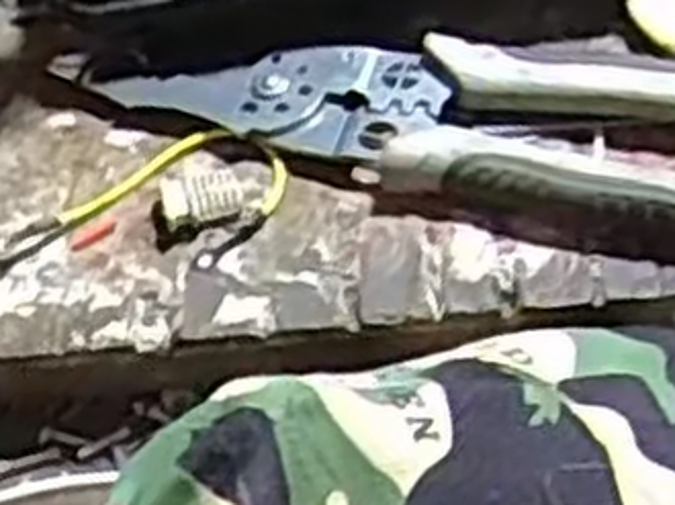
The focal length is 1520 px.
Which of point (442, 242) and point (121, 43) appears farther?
point (121, 43)

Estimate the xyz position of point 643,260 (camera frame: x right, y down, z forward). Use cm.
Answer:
(8.0, 0.2, 39.7)

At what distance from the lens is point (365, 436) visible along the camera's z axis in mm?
303

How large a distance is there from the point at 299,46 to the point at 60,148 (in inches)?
2.99

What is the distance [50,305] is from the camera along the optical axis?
41.0 centimetres

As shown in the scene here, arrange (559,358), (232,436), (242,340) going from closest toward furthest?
1. (232,436)
2. (559,358)
3. (242,340)

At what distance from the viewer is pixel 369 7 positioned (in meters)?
0.45

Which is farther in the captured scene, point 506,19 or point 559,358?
point 506,19

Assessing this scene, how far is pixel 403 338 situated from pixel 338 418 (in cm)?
9.7

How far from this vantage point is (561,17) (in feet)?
1.49

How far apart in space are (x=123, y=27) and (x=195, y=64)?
0.02 metres

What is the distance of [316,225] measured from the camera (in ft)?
1.38

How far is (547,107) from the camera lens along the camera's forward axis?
432mm

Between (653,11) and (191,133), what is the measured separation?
13.9 cm

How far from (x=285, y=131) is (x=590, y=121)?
86mm

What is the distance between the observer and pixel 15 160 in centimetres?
44.6

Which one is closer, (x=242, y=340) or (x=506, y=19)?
(x=242, y=340)

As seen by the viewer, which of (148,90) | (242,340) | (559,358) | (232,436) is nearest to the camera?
(232,436)

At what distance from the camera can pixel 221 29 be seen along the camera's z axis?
45.2cm

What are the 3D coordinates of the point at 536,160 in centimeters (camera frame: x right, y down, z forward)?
(5.3, -2.4, 40.5)

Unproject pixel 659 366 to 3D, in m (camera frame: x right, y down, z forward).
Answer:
(0.075, 0.027, 0.351)

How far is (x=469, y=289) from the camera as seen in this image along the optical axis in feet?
1.31

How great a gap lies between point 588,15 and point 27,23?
0.17m
